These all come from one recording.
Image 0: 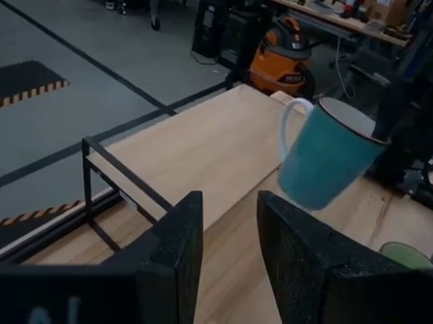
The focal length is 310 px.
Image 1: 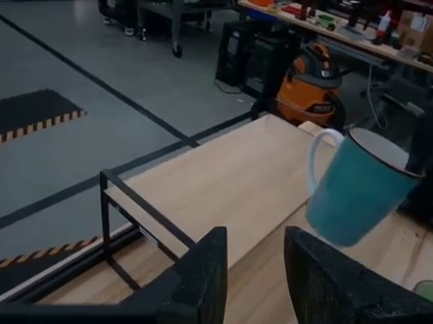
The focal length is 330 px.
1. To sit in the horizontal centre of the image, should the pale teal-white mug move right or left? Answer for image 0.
left
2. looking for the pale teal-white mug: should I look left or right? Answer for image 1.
right
